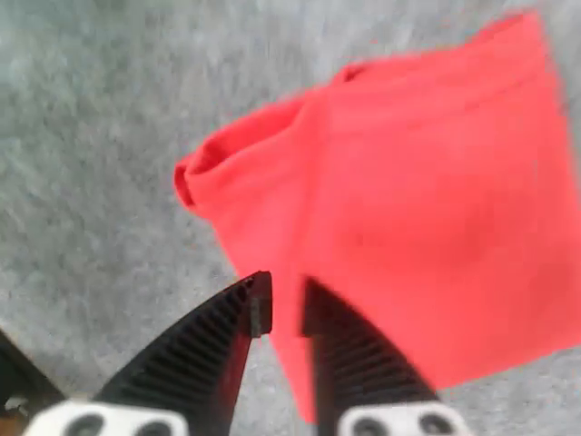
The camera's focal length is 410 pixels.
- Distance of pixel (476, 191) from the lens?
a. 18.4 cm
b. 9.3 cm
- a. 18.4 cm
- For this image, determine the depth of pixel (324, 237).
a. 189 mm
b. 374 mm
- a. 189 mm
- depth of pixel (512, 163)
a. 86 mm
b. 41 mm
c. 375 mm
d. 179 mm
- d. 179 mm
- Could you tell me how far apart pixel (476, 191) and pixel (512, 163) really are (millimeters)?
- 19 mm
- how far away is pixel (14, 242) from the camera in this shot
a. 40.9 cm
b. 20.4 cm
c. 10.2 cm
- b. 20.4 cm
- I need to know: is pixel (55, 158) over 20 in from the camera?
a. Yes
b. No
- b. No
